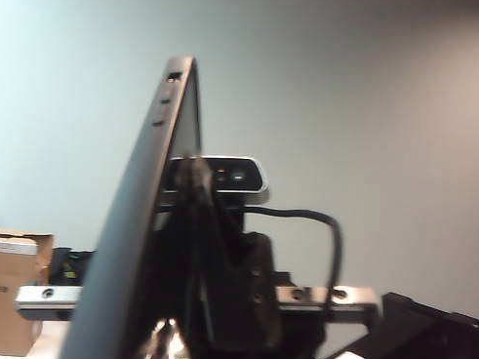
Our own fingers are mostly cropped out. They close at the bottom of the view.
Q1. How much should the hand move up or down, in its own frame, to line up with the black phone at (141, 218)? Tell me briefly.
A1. It's 2.5 cm up in the gripper's frame.

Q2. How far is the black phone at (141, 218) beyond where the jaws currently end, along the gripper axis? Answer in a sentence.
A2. The gripper's remaining advance to be level with the black phone at (141, 218) is 1.2 cm.

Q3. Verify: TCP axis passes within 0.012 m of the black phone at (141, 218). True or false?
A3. false

